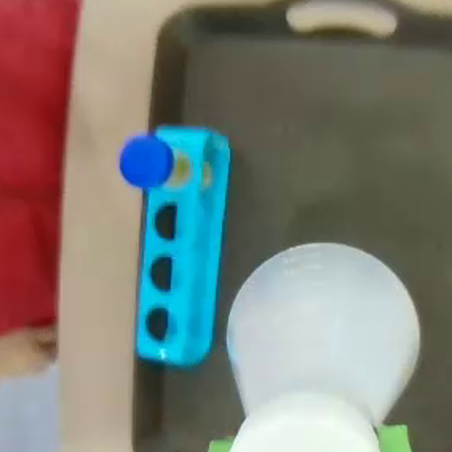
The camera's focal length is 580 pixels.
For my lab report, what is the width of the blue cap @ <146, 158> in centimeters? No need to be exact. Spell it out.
three centimetres
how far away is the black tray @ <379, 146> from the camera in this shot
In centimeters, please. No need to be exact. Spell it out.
forty-two centimetres
